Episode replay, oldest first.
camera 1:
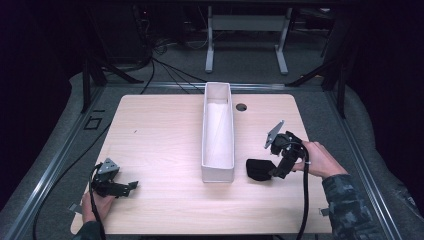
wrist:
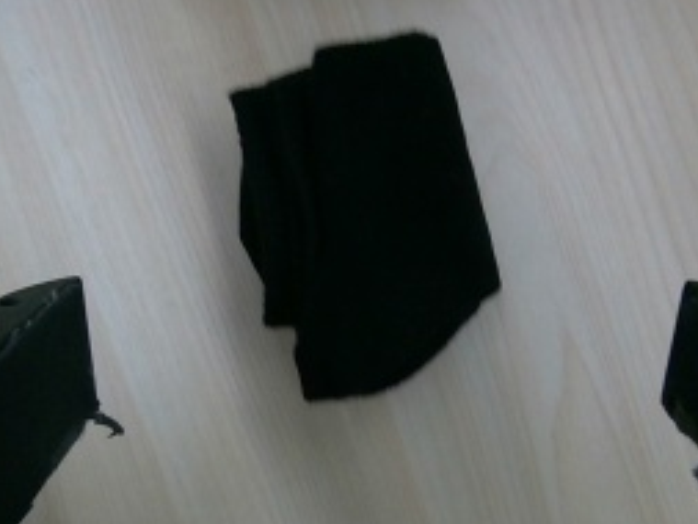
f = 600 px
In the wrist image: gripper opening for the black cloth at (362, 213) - 8.0 centimeters
